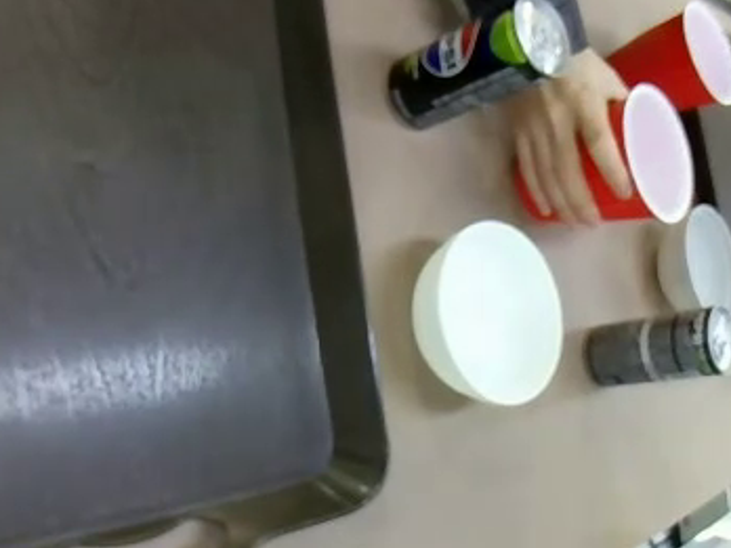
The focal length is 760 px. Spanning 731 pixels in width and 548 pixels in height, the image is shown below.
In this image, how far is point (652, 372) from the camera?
1.757 ft

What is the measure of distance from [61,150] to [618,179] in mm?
341

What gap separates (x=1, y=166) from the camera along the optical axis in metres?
0.321

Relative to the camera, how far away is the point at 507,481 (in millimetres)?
497

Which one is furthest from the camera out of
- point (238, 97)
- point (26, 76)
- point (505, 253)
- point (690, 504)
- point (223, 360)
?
point (690, 504)

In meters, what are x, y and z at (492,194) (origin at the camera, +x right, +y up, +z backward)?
(0.091, 0.058, -0.542)

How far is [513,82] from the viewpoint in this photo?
0.439 meters

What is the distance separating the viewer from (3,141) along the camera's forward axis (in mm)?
323

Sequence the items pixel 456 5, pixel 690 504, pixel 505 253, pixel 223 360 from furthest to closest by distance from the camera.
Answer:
pixel 690 504, pixel 456 5, pixel 505 253, pixel 223 360

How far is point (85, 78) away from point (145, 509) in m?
0.210

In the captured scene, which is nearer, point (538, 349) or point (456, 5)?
point (538, 349)

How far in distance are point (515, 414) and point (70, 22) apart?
1.234 feet

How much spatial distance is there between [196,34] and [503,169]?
25.3cm

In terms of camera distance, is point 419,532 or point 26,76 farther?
point 419,532

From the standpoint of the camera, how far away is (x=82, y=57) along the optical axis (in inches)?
14.00

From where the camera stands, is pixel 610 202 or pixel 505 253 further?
pixel 610 202

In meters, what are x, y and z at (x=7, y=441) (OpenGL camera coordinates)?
(-0.156, -0.069, -0.300)

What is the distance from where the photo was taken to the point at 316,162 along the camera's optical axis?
42.6 cm

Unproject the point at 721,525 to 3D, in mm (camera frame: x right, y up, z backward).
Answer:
(498, -351, -948)

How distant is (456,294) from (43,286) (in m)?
0.222

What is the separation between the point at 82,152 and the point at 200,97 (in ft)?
0.252

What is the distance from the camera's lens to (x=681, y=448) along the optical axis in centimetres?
66.0

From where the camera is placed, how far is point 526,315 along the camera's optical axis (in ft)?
1.527
